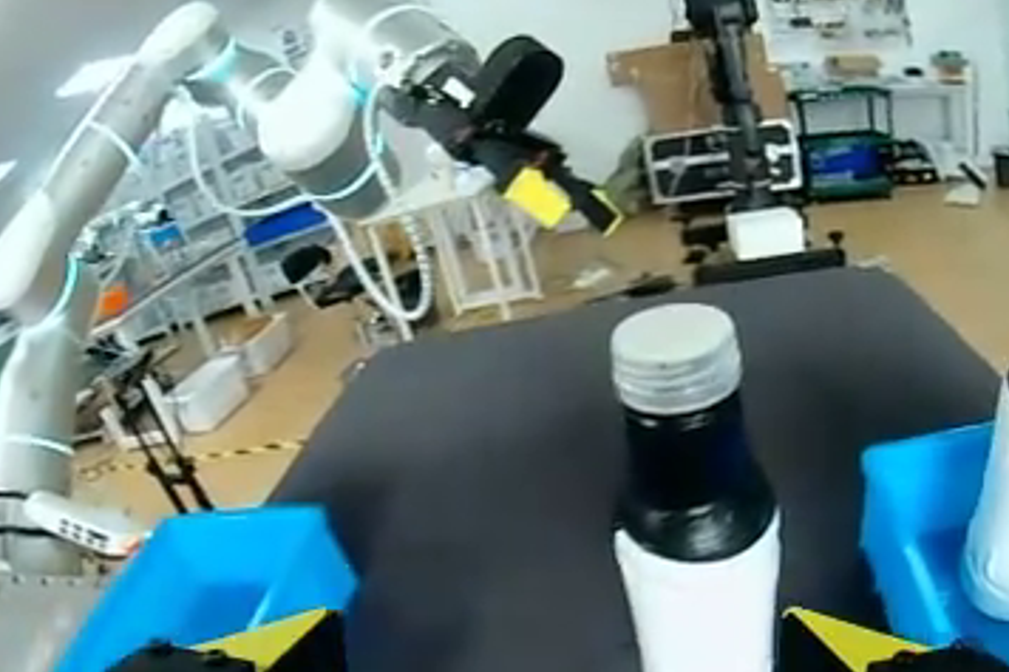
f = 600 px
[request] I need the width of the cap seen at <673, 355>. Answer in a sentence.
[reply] The breadth of the cap seen at <673, 355> is about 0.038 m.
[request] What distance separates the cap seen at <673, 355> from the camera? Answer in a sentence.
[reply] The scene depth at the cap seen at <673, 355> is 0.174 m.
